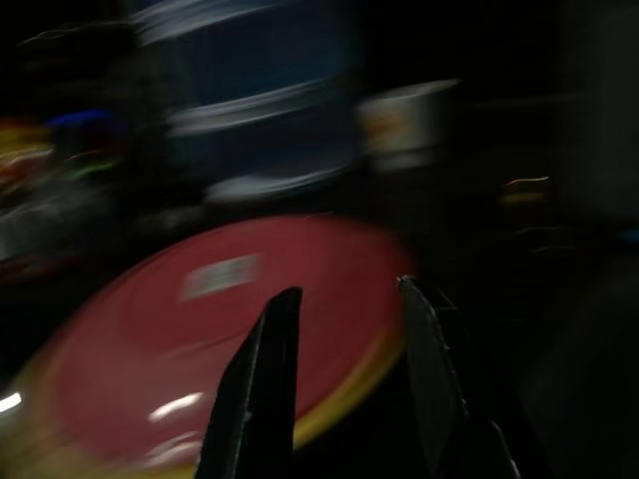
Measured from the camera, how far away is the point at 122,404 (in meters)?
0.170

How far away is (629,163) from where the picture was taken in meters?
0.252

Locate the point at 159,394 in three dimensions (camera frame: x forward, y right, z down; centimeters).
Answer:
(16.9, -6.7, 6.8)

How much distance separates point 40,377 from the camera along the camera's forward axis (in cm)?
20.6

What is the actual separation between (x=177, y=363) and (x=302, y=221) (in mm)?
143

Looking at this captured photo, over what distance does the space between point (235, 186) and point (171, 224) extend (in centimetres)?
9.0

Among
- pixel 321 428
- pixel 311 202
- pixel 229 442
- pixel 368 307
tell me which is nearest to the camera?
pixel 229 442

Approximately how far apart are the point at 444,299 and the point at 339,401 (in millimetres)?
85

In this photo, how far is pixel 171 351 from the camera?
0.634 feet

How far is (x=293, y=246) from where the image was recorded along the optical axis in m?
0.260

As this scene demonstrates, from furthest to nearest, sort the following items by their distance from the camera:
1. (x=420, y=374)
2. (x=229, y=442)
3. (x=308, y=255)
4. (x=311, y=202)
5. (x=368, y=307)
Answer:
(x=311, y=202) → (x=308, y=255) → (x=368, y=307) → (x=420, y=374) → (x=229, y=442)

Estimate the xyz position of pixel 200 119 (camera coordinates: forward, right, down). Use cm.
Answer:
(47.1, -13.8, -13.4)

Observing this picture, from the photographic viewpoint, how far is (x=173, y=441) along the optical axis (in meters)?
0.148

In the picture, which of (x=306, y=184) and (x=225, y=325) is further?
(x=306, y=184)

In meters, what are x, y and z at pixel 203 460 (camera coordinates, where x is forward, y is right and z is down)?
(0.060, -0.017, 0.034)

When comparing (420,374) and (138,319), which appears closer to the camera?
(420,374)

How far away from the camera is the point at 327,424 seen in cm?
15.0

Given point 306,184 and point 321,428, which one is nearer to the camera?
point 321,428

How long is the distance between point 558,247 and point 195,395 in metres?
0.234

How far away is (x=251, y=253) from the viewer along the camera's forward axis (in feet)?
0.874

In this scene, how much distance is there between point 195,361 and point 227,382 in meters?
0.120

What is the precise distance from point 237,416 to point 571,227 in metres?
0.285

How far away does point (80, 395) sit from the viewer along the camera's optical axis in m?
0.182
